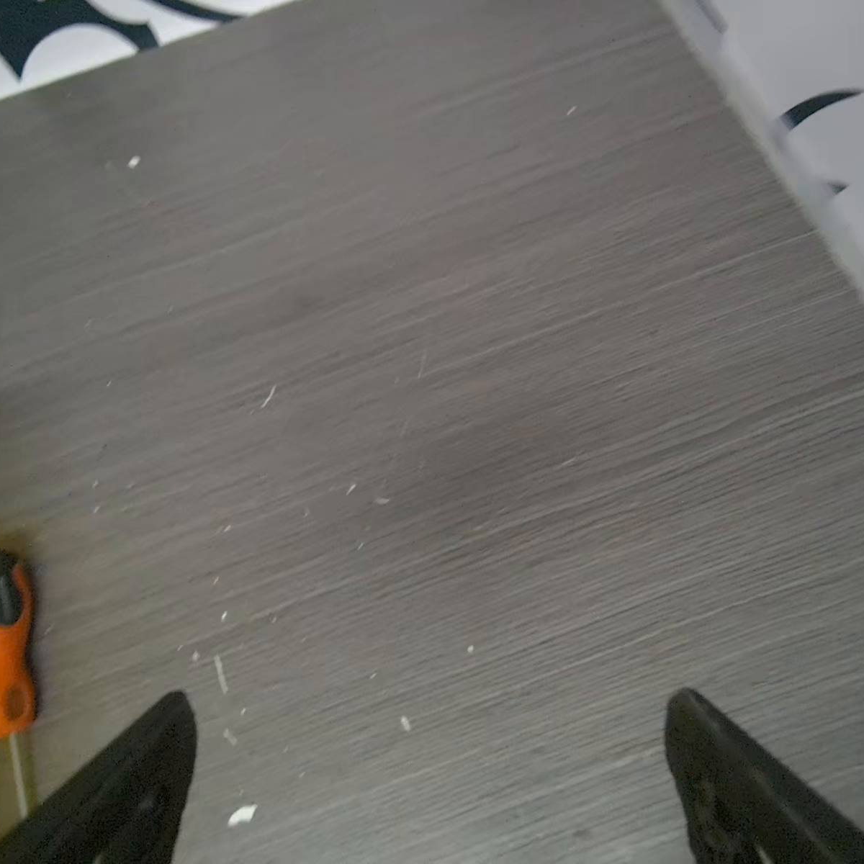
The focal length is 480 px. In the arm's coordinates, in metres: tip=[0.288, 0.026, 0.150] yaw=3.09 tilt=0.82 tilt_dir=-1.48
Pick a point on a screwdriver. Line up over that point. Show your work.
Screwdriver: at (0, 636)
Where the gripper would land: (490, 650)
Offset right in the picture ≈ -0.237 m
Offset up in the picture ≈ 0.007 m
Picture right, in the arm's axes = (cos(yaw), sin(yaw)) = (cos(3.09), sin(3.09)) = (-0.999, 0.052)
Picture up, in the arm's axes = (-sin(yaw), cos(yaw)) = (-0.052, -0.999)
Move = offset right * picture right + offset up * picture up = -0.237 * (-0.999, 0.052) + 0.007 * (-0.052, -0.999) = (0.236, -0.019) m
Goal = tip + move = (0.288, 0.026) + (0.236, -0.019) = (0.524, 0.007) m
Length of the move = sqrt(0.236^2 + (-0.019)^2) = 0.237 m
Already lined up (within 0.02 m)? 0.237 >= 0.02, so no
